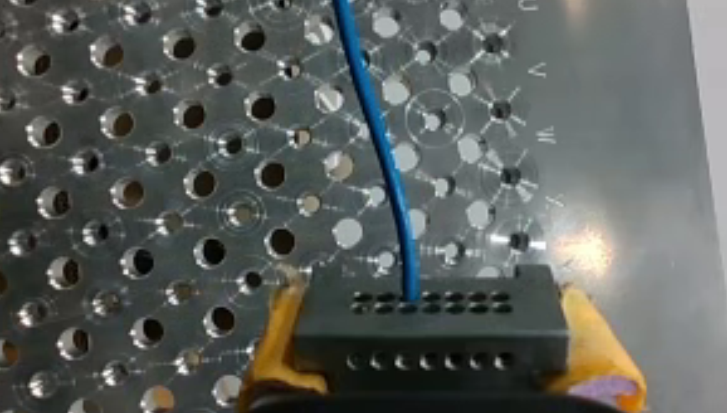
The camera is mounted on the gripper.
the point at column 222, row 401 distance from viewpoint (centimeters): 22
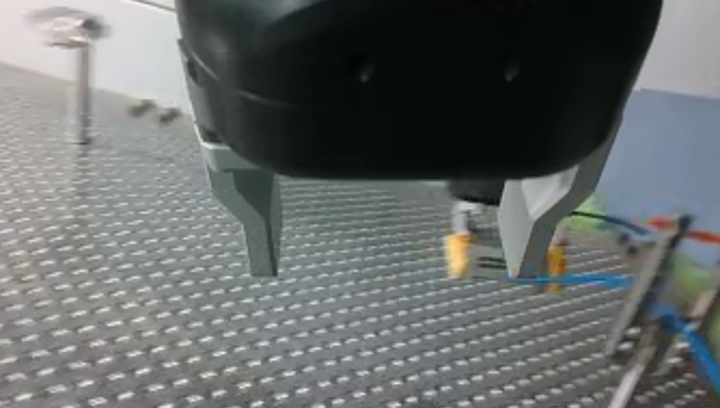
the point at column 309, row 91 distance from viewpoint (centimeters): 8
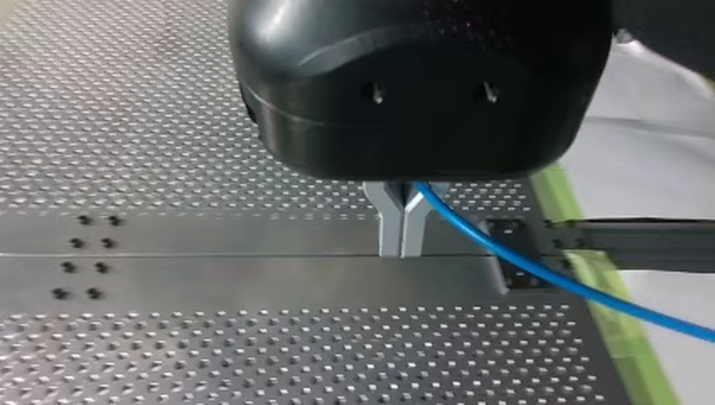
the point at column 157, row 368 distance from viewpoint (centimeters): 46
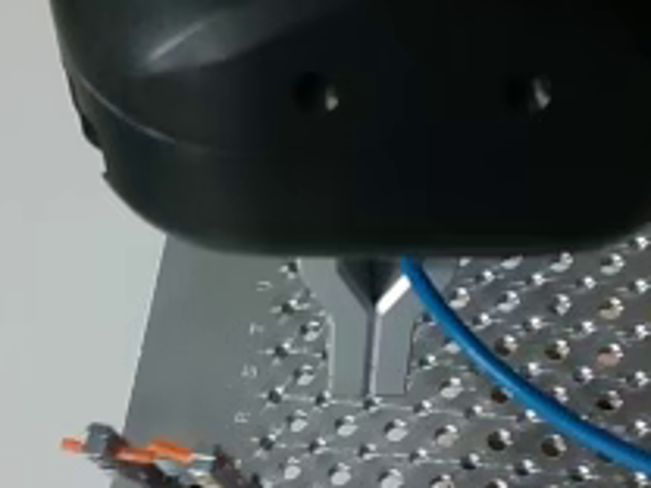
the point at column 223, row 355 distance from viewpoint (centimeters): 40
